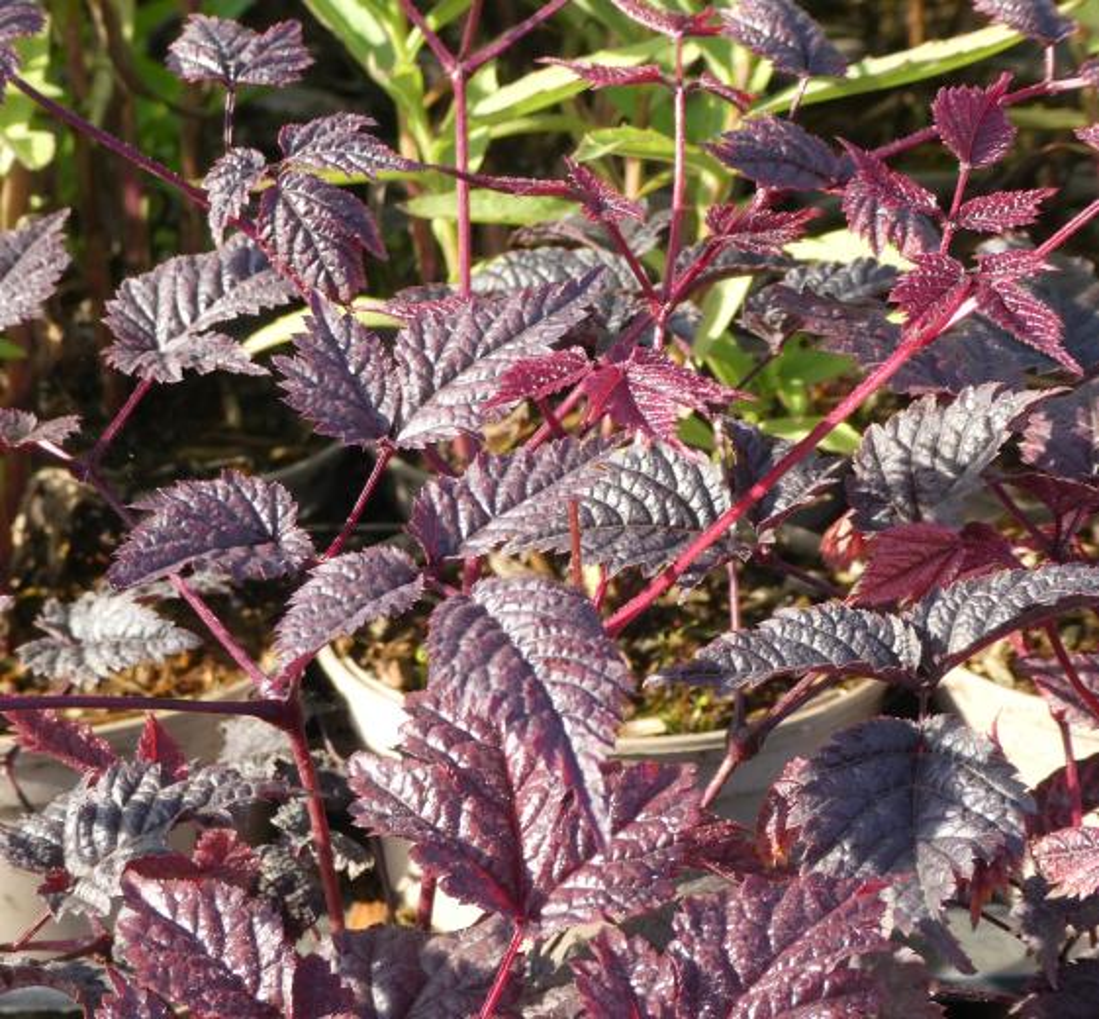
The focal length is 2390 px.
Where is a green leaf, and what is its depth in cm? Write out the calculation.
Location: (902, 67)
Edges: (755, 110), (1021, 36)
Size in the image = √((1021 - 755)² + (110 - 36)²) = 276 px
Real size ≈ 8.8 cm
Depth = focal length · real size / size in the image = 2390 · 8.8 / 276 = 76.2 cm
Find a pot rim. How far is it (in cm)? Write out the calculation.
Location: (620, 743)
Edges: (318, 661), (882, 692)
Size in the image = √((882 - 318)² + (692 - 661)²) = 565 px
Real size ≈ 17.9 cm
Depth = focal length · real size / size in the image = 2390 · 17.9 / 565 = 75.7 cm
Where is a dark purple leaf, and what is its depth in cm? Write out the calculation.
Location: (806, 649)
Edges: (657, 677), (917, 635)
Size in the image = √((917 - 657)² + (677 - 635)²) = 263 px
Real size ≈ 6.1 cm
Depth = focal length · real size / size in the image = 2390 · 6.1 / 263 = 55.4 cm
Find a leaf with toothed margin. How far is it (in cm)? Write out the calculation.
Location: (522, 820)
Edges: (353, 761), (674, 871)
Size in the image = √((674 - 353)² + (871 - 761)²) = 339 px
Real size ≈ 7.6 cm
Depth = focal length · real size / size in the image = 2390 · 7.6 / 339 = 53.6 cm
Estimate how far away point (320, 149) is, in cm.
60.2
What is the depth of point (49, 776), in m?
0.77
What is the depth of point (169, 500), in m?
0.55
